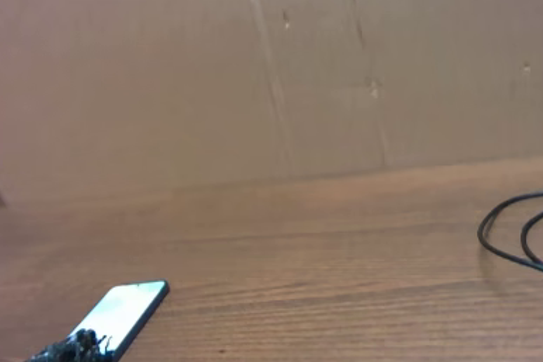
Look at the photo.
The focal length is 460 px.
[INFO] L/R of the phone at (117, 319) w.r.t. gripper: Left
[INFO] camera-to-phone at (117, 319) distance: 18 in
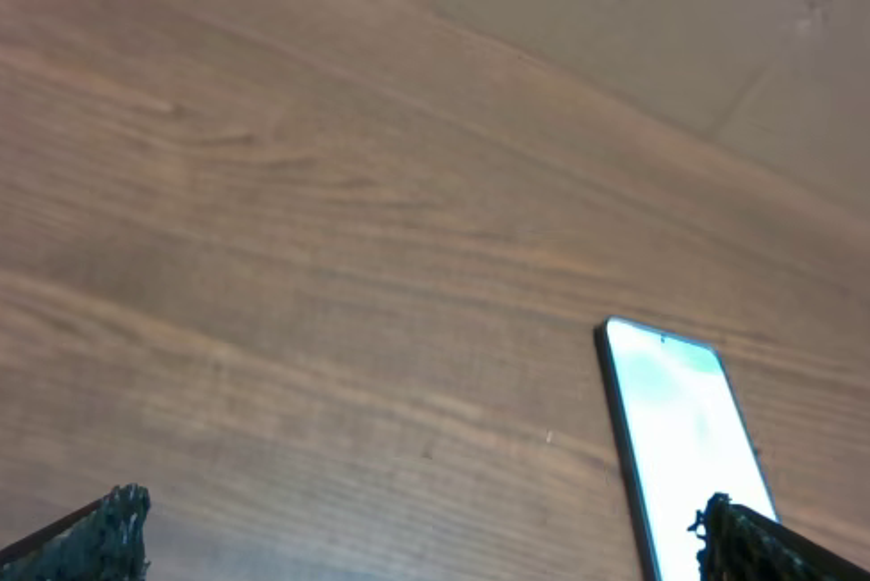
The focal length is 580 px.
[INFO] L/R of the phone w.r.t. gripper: Right
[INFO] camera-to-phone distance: 10 in
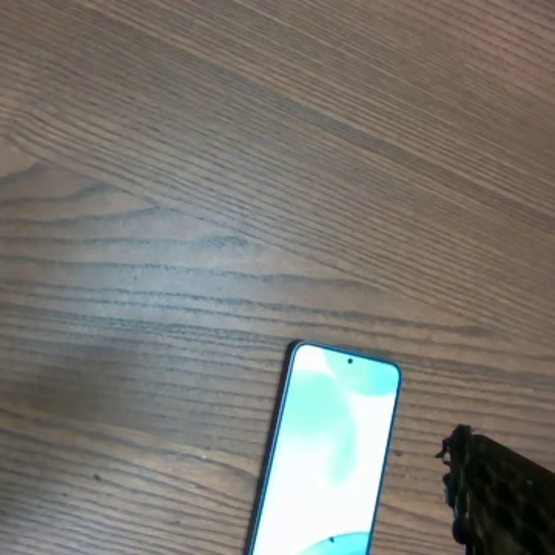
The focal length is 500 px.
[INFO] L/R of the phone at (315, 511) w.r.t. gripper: Right
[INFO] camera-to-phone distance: 11 in
